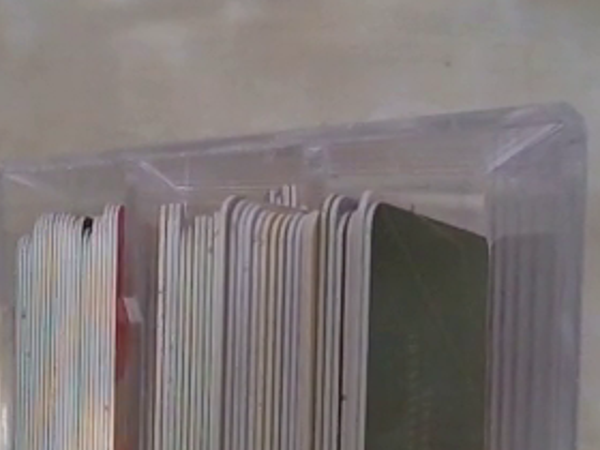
Seen from the camera, pixel (352, 339) lies at a depth of 9.9 cm.
By my estimate, pixel (129, 187) is 19.1 cm from the camera.
Pixel (487, 114) sits 16.4 cm from the camera.
The real-world distance between pixel (373, 76) and pixel (73, 288) is approximately 7.8 cm.
The range from the camera to pixel (528, 403) is 15.6 cm.
From the lens, pixel (151, 76) is about 19.2 cm away.
